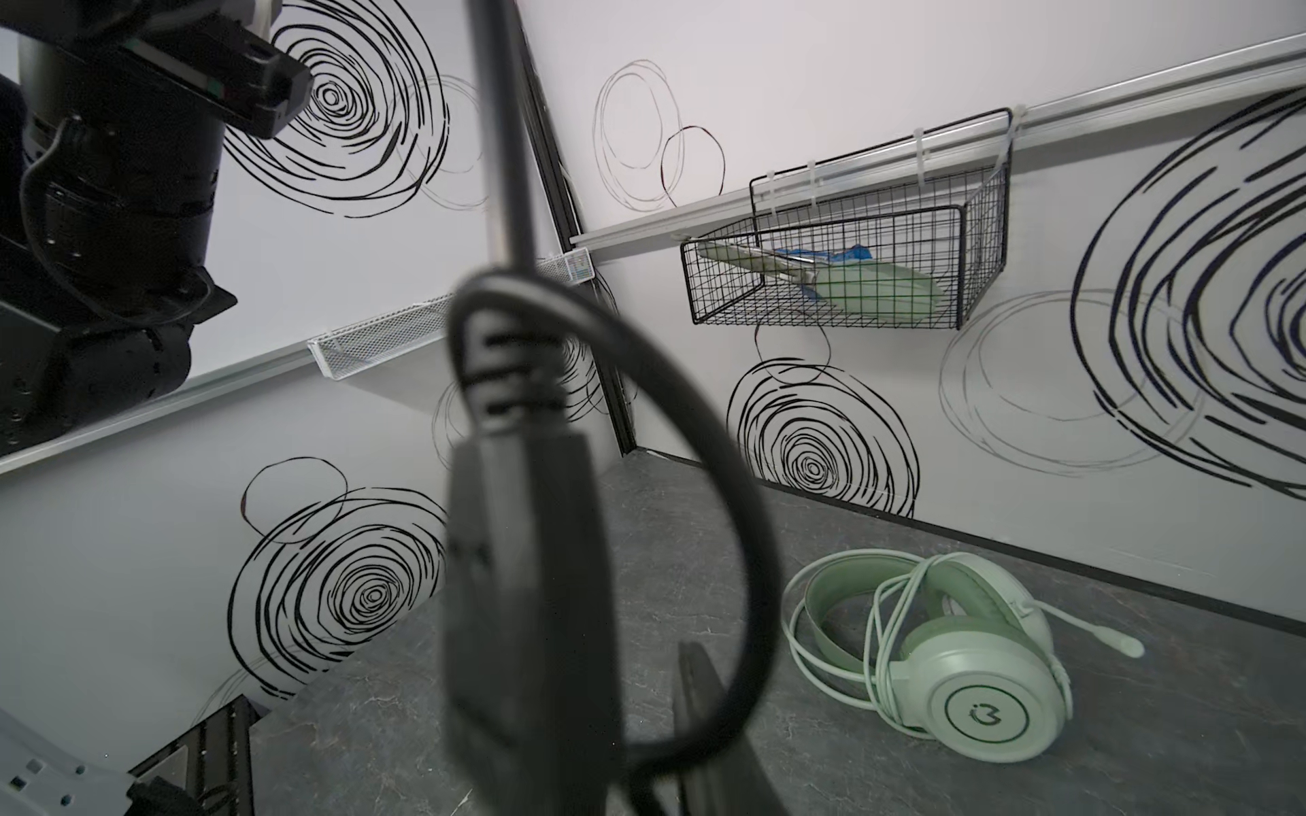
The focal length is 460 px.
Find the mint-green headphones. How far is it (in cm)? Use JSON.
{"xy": [973, 687], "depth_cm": 33.2}
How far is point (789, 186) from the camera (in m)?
0.538
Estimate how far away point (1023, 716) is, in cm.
32.5
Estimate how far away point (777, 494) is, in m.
0.722
